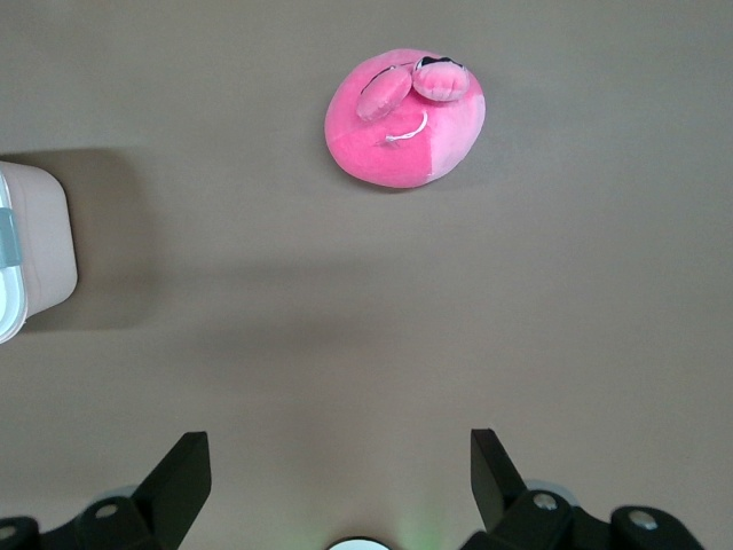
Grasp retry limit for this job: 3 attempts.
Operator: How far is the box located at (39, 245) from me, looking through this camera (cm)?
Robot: Approximately 56.1 cm.
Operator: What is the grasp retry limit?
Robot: 3 attempts
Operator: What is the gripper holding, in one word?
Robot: Nothing
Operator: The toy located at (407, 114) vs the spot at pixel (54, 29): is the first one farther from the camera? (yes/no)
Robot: No.
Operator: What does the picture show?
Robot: An open black gripper faces a plain grey surface with a round pink plush toy on it and a white container with a light blue lid at the left edge.
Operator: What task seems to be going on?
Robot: Possibly picking up the plush toy
